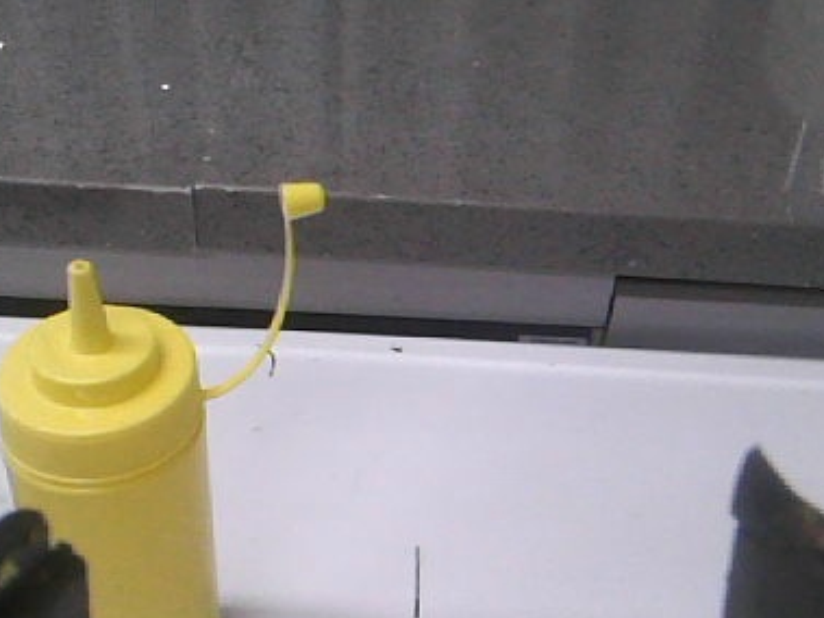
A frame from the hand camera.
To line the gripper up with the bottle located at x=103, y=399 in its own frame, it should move 80mm to the left and 64mm down.
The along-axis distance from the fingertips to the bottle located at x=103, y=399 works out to 174mm.
